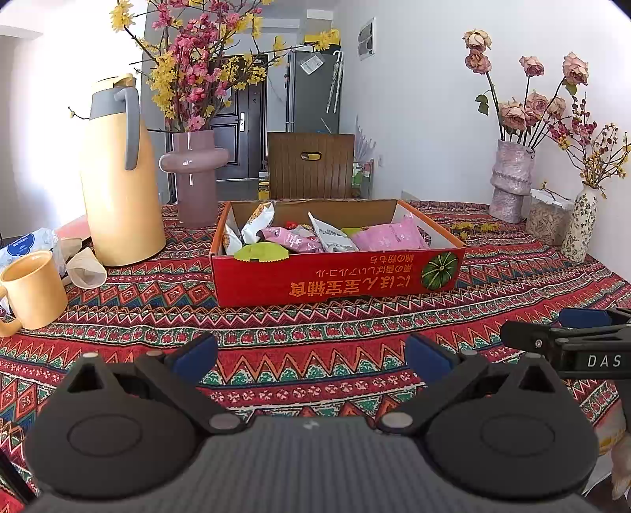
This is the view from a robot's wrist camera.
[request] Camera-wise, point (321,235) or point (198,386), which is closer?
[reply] point (198,386)
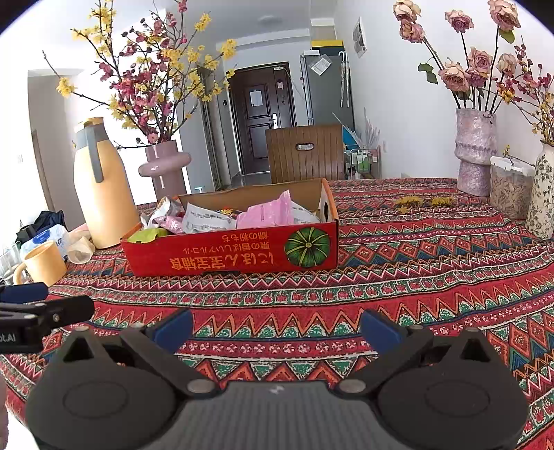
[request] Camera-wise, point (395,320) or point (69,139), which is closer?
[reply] point (395,320)
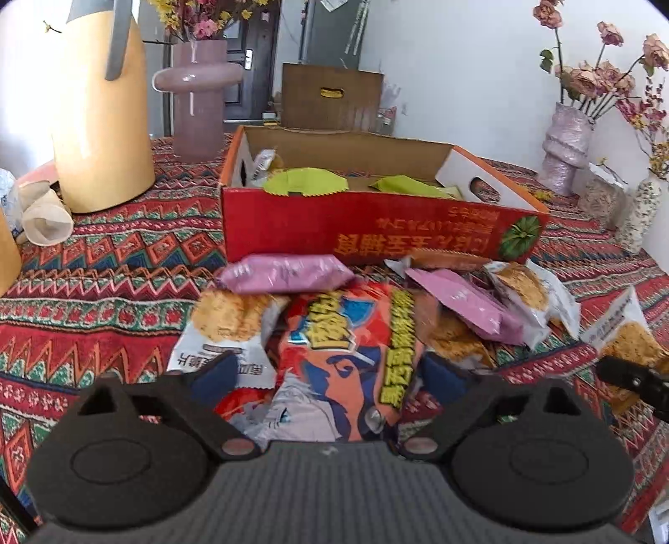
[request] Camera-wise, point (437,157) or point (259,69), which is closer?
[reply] point (437,157)
